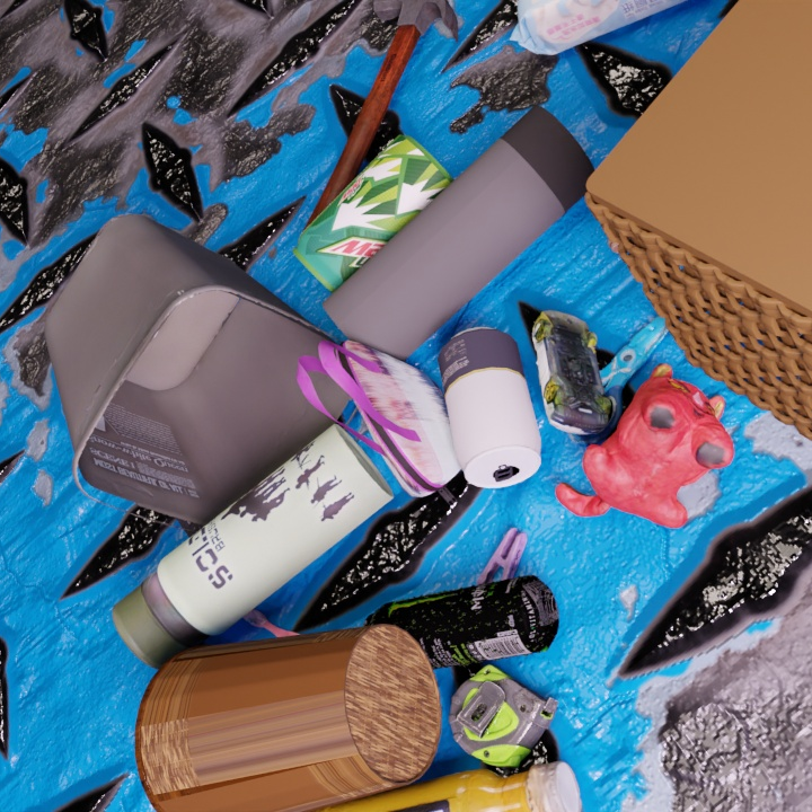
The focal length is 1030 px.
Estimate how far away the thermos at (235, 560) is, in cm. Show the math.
Edges: (127, 645), (368, 458)
Physical span across the view ~ 24.2 cm
Span in the image = sqrt((368 - 127)**2 + (645 - 458)**2) = 305 px
Distance = focal length * physical span / span in the image = 1030 * 24.2 / 305 = 81.7 cm
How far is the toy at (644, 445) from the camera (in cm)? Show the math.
Edges: (685, 381), (580, 516)
Physical span across the view ~ 12.0 cm
Span in the image = sqrt((685 - 580)**2 + (516 - 381)**2) = 171 px
Distance = focal length * physical span / span in the image = 1030 * 12.0 / 171 = 72.3 cm
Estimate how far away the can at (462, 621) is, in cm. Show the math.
Edges: (366, 624), (548, 588)
Physical span across the view ~ 13.0 cm
Span in the image = sqrt((548 - 366)**2 + (624 - 588)**2) = 186 px
Distance = focal length * physical span / span in the image = 1030 * 13.0 / 186 = 72.0 cm
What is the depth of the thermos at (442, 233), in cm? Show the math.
Edges: (350, 339), (571, 133)
Physical span across the view ~ 25.2 cm
Span in the image = sqrt((571 - 350)**2 + (339 - 133)**2) = 302 px
Distance = focal length * physical span / span in the image = 1030 * 25.2 / 302 = 85.9 cm
